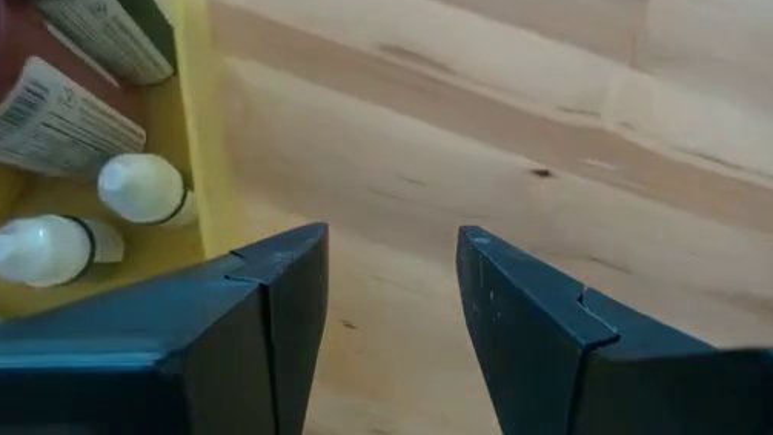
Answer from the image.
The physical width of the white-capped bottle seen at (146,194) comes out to 3 cm.
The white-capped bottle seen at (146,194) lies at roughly 14 cm from the camera.
